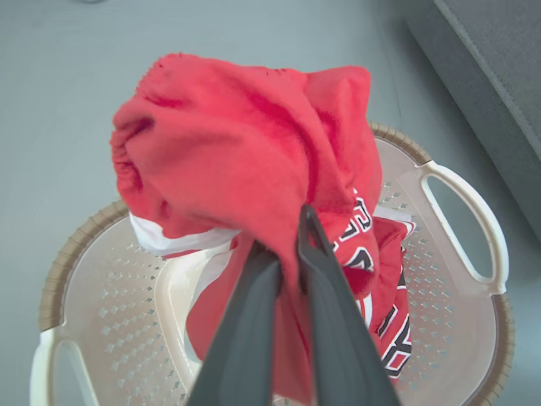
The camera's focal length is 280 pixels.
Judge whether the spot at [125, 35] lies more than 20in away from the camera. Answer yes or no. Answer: No.
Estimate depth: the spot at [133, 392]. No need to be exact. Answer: About 0.21m.
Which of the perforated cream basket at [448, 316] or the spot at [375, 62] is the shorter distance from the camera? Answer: The perforated cream basket at [448, 316].
